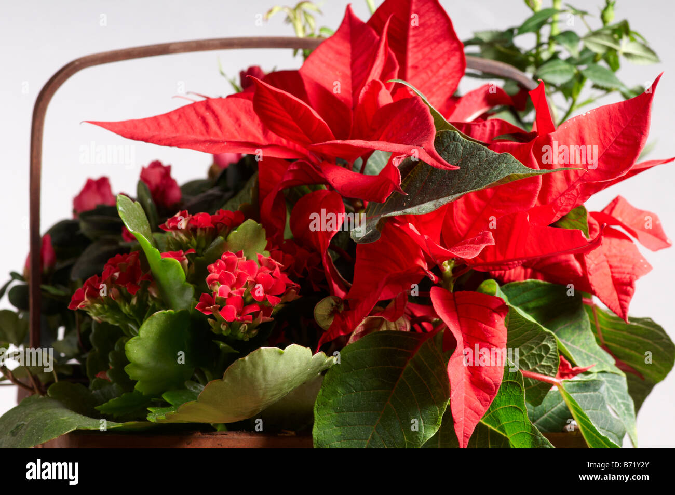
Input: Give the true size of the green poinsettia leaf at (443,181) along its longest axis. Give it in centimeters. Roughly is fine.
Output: 10
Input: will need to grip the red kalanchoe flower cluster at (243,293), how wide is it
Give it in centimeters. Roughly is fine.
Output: 4
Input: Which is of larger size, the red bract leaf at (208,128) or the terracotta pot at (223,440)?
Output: terracotta pot
